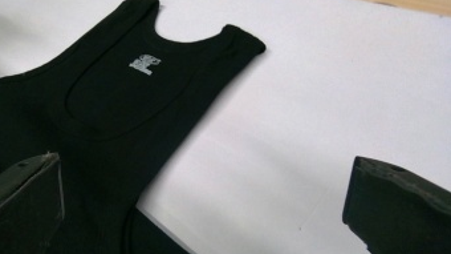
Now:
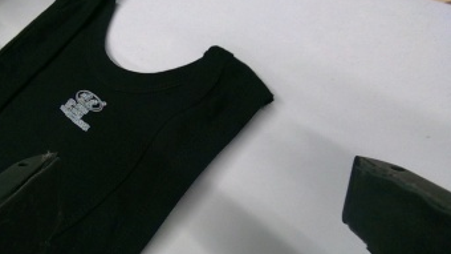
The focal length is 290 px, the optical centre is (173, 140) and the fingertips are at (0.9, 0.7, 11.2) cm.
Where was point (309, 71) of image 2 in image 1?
[286, 35]
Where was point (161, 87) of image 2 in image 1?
[195, 49]
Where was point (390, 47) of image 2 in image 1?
[331, 21]
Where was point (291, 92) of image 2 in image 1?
[276, 46]
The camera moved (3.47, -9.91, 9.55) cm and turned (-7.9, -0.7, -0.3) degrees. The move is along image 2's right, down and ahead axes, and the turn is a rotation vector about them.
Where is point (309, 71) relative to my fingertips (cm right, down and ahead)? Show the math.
Match in image 1: (286, 35)
Lens distortion: small
Without the rotation = (286, 35) rotated by (7.9, 0.7, 0.3) degrees = (298, -13)
Shift in y = -13 - 71 = -84 px
Pixels from centre = -13 - 140 = -153 px
Depth = (focal length · move down - pixels from centre · move ahead) / shift = (290 · (-9.91) - (-153) · 9.55) / (-84) = (-2873.9 - (-1461.15)) / (-84) = -1412.75 / (-84) = 16.8 cm
Right of the camera ≈ 8.0 cm
Down from the camera ≈ -4.1 cm
From the fingertips = (right, down, depth) - fingertips = (8.0, -4.1, 16.8) - (0.9, 0.7, 11.2) = (7.1, -4.8, 5.6) cm
Between the fingers? no
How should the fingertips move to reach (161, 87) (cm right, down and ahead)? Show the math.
Match in image 1: (195, 49)
Lens distortion: small
Without the rotation = (195, 49) rotated by (7.9, 0.7, 0.3) degrees = (201, 3)
Shift in y = 3 - 87 = -84 px
Pixels from centre = 3 - 140 = -137 px
Depth = (focal length · move down - pixels from centre · move ahead) / shift = (290 · (-9.91) - (-137) · 9.55) / (-84) = (-2873.9 - (-1308.35)) / (-84) = -1565.55 / (-84) = 18.6 cm
Right of the camera = (x - centre x) · depth / focal length = (161 - 173) · 18.6 / 290 = -0.8 cm
Down from the camera = (y - centre y) · depth / focal length = (87 - 140) · 18.6 / 290 = -3.4 cm
From the fingertips = (right, down, depth) - fingertips = (-0.8, -3.4, 18.6) - (0.9, 0.7, 11.2) = (-1.7, -4.1, 7.4) cm
Between the fingers? no
